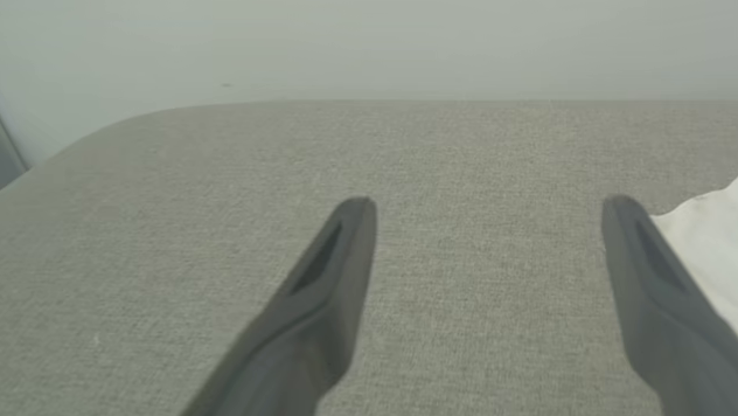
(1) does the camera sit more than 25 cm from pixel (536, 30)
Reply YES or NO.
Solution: YES
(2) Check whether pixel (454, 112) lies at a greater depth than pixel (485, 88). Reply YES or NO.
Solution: NO
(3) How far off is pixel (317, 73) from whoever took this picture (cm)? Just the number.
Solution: 67.3
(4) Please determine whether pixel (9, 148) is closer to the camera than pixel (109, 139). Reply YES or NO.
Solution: NO
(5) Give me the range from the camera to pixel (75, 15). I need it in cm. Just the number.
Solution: 72.7
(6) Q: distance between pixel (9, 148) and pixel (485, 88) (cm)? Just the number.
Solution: 66.3
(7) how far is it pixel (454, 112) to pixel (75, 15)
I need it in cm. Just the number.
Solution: 52.4
